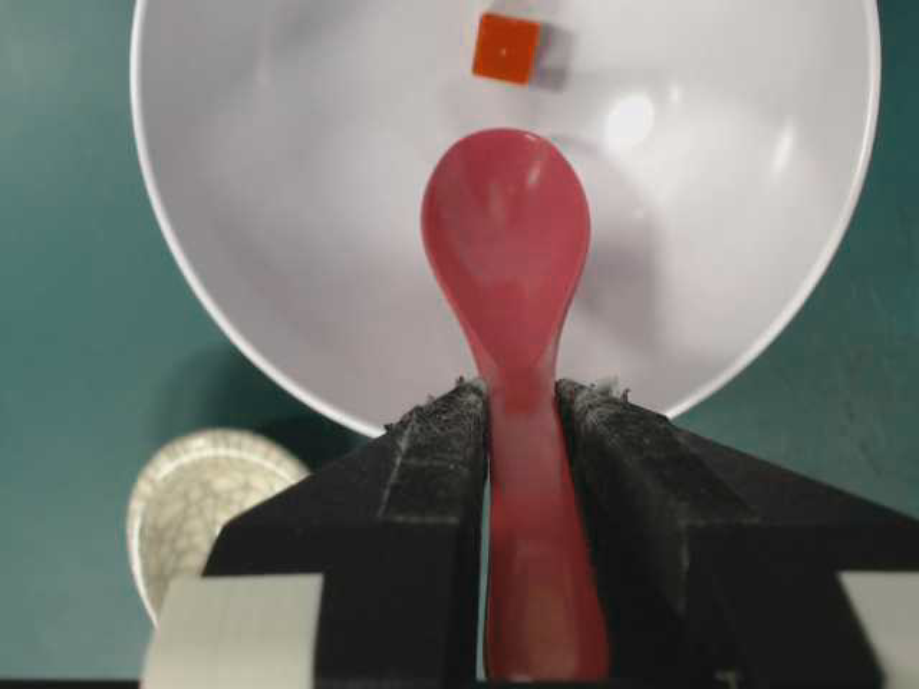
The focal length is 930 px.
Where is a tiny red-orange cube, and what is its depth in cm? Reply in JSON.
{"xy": [509, 42], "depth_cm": 24.1}
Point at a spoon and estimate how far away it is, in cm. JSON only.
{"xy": [524, 269], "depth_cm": 16.9}
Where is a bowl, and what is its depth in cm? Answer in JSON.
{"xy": [712, 121], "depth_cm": 22.8}
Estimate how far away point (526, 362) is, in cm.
15.9
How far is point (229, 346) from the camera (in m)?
0.29
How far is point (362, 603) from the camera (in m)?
0.07
